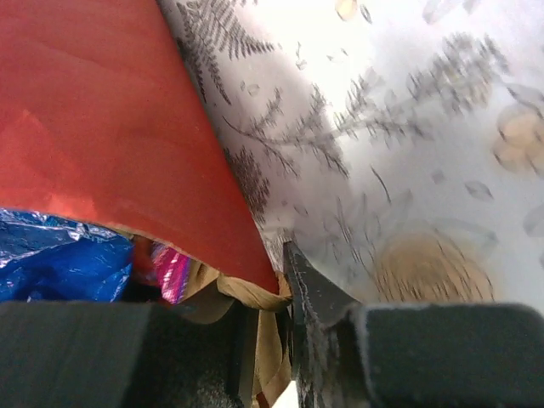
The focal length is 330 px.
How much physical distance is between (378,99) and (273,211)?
0.07 m

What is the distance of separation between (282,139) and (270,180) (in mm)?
22

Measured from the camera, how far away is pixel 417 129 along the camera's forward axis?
0.308ft

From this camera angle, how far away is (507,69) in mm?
74

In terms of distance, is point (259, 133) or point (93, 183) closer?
point (93, 183)

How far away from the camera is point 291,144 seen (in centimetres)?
13.9

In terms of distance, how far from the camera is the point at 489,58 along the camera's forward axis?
7.6cm

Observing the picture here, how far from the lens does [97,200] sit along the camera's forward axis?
3.49 inches

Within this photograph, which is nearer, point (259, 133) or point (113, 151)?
point (113, 151)

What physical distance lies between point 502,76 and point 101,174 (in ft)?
0.34

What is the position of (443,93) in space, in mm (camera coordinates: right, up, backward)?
(44, 30, -86)

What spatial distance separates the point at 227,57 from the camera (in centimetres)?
16.3

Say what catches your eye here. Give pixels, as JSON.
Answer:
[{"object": "magenta packet", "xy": [172, 274]}, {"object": "blue packet", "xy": [59, 260]}]

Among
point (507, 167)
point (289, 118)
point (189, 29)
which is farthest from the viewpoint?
point (189, 29)

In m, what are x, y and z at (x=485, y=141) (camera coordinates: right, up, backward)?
(0.052, 0.016, -0.081)

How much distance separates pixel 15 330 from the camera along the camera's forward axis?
0.03 m

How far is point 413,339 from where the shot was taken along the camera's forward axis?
0.03 meters
